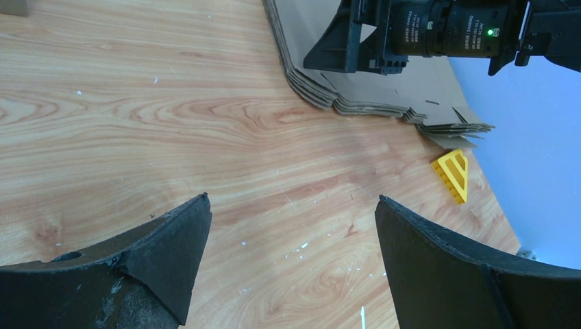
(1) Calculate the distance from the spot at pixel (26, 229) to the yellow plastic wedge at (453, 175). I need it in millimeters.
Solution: 604
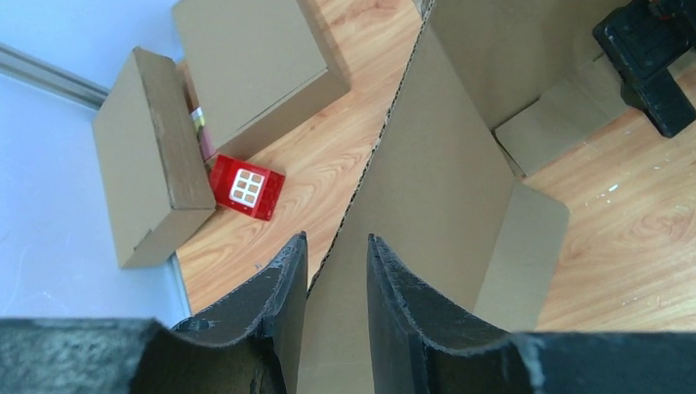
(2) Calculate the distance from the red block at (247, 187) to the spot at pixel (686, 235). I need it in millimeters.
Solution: 463
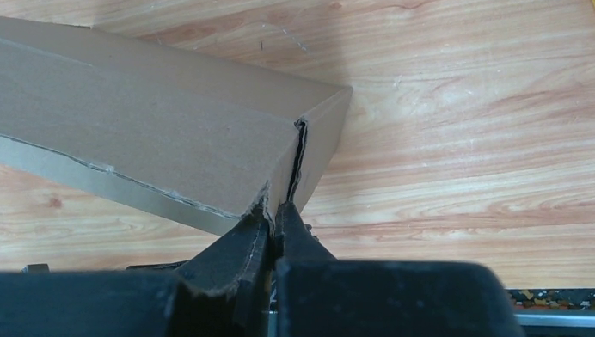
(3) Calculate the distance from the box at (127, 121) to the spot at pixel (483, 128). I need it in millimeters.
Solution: 265
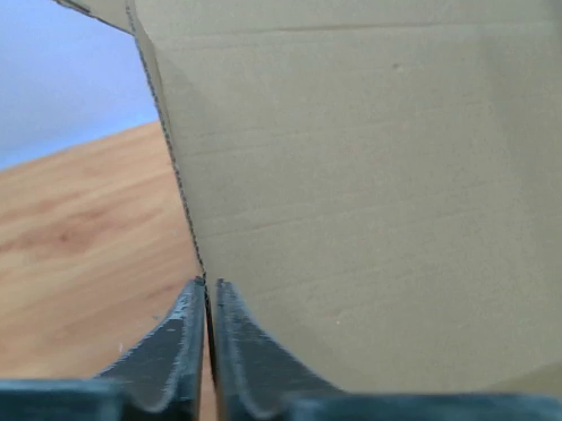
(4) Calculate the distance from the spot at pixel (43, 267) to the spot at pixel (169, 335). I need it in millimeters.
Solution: 346
